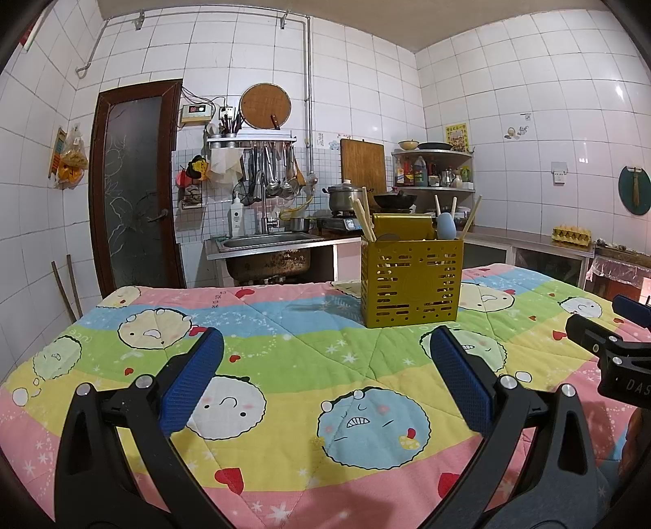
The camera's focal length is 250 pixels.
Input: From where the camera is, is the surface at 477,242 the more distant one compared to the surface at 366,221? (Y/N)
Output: Y
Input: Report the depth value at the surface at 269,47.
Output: ~1.37 m
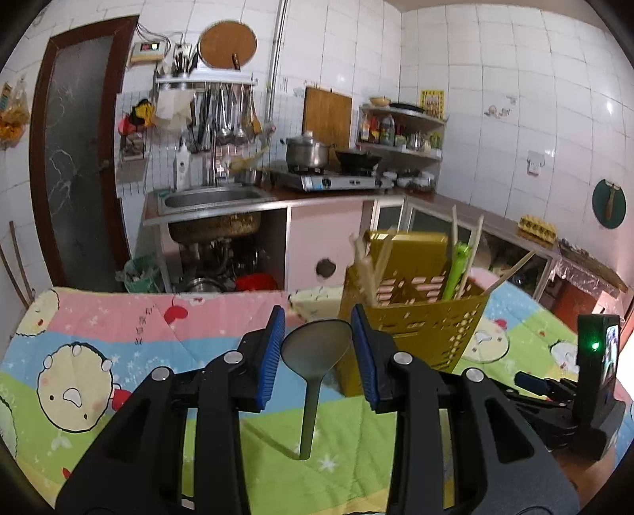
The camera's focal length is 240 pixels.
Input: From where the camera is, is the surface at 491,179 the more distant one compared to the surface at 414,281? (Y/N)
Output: Y
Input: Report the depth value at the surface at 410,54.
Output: ~1.67 m
